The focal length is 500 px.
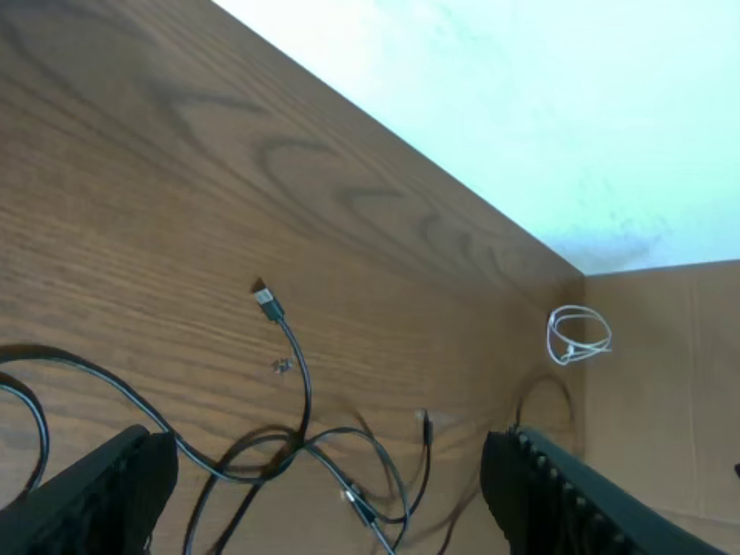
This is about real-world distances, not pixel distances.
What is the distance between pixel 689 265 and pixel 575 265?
183mm

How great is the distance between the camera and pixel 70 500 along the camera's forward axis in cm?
6.2

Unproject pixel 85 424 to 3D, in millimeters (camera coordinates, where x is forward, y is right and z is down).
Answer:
(295, -176, 91)

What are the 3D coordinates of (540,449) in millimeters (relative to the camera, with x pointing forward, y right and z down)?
(83, 27, 28)

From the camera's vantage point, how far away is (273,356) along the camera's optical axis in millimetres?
413

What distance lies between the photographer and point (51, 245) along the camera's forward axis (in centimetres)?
29.0

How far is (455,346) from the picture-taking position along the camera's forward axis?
24.85 inches

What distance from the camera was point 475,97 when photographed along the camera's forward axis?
50.8 cm

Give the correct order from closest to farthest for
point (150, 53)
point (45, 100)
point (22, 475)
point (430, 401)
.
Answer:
1. point (22, 475)
2. point (45, 100)
3. point (150, 53)
4. point (430, 401)

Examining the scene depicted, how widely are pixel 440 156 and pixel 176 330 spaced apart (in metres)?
0.40

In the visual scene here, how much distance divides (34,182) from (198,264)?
0.391 ft

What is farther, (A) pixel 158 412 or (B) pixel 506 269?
(B) pixel 506 269

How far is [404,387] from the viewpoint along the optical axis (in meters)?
0.55

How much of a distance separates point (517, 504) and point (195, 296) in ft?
1.03

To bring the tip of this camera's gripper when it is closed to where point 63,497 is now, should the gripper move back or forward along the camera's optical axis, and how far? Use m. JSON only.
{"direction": "back", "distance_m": 0.032}

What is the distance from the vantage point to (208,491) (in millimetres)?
354

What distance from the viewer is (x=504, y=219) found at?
0.78m

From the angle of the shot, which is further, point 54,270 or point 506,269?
point 506,269

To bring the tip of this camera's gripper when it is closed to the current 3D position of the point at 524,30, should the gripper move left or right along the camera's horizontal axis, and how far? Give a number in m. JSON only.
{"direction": "right", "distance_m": 0.134}

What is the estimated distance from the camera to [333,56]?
46.0 centimetres

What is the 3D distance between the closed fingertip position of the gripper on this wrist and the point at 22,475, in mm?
266

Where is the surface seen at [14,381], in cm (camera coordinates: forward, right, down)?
(26.7, -20.1, 5.9)

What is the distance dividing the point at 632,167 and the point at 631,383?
1.537ft

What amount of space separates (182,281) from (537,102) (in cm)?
38.3

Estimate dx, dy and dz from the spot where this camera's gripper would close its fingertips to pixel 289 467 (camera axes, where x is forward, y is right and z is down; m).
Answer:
(0.318, -0.060, 0.125)

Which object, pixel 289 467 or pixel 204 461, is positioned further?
pixel 289 467

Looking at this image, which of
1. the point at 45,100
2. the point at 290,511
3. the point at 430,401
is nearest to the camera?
the point at 45,100
